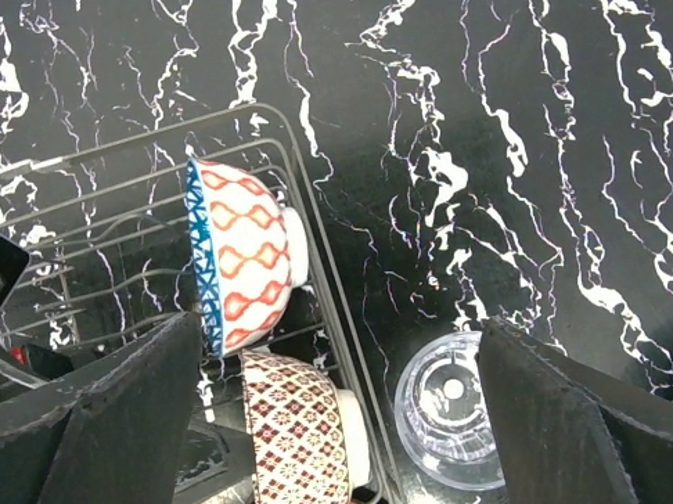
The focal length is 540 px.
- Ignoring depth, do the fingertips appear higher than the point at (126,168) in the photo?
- No.
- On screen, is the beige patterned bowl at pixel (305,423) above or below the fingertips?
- The beige patterned bowl at pixel (305,423) appears below the fingertips in the picture.
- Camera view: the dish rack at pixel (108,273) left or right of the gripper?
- My answer: left.
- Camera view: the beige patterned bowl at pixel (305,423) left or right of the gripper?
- My answer: left.
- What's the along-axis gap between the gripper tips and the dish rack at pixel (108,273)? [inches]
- Around 6.9 inches forward.
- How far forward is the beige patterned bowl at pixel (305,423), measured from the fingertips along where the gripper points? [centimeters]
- I'd say 3.0 centimeters.
